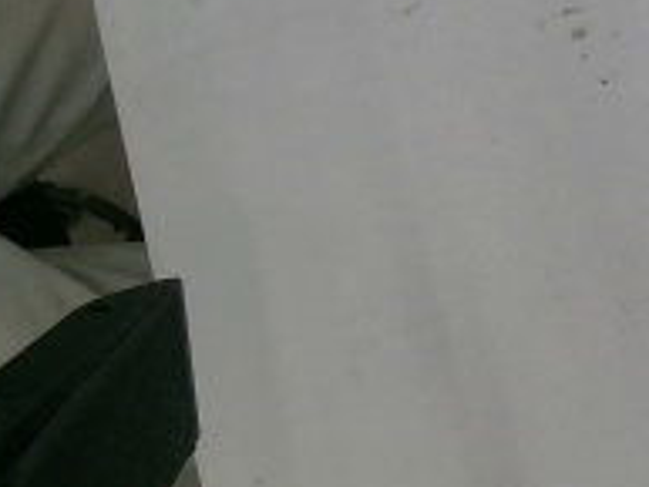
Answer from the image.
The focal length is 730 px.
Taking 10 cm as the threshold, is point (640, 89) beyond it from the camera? yes
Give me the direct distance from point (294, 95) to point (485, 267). about 10.1 cm
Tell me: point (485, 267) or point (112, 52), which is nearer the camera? point (485, 267)
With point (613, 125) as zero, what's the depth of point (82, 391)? about -19.8 cm
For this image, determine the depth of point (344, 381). about 26.7 cm
